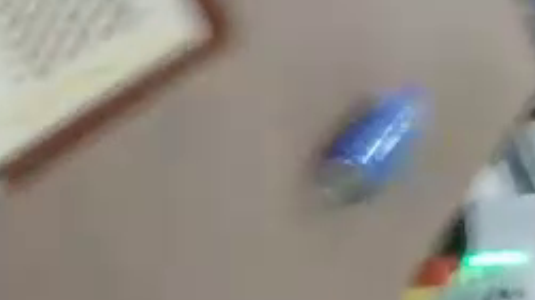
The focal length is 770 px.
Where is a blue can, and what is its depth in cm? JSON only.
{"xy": [374, 145], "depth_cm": 67.8}
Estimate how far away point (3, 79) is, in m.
0.481
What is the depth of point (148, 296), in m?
0.553
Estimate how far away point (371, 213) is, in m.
0.741
